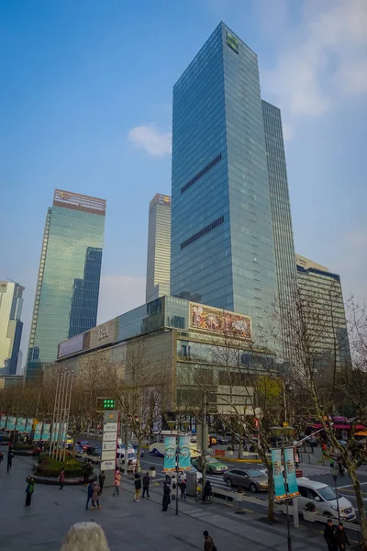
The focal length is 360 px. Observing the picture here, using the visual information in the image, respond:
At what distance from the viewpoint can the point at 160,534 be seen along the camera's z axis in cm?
1585

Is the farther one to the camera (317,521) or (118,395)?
(118,395)

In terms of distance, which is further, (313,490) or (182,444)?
(182,444)

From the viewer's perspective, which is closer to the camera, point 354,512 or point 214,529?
point 214,529

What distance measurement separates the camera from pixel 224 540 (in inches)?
598

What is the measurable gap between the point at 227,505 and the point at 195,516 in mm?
3275

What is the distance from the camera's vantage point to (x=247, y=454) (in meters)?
46.5

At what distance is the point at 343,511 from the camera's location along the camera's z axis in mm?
18281

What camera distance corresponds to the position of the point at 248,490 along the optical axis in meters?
25.8

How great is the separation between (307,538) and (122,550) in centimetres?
809

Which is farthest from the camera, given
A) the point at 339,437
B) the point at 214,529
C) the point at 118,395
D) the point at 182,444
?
the point at 339,437

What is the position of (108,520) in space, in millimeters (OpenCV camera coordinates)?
(-3717, 12156, 17969)

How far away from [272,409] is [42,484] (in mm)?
24559

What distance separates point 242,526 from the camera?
17.2 m

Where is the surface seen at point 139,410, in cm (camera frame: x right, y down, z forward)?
(-770, 2374, 6384)

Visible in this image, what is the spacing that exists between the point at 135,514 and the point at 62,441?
682 inches

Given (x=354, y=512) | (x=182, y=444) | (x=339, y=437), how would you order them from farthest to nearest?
(x=339, y=437)
(x=182, y=444)
(x=354, y=512)

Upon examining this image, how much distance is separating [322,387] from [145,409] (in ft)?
105

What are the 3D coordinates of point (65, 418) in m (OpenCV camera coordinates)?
(-12.96, 15.68, 39.72)

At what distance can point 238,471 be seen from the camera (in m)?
27.0

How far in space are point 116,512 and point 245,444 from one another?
46219 millimetres

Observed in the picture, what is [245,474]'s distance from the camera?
86.7 ft

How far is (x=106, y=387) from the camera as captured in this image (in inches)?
2181
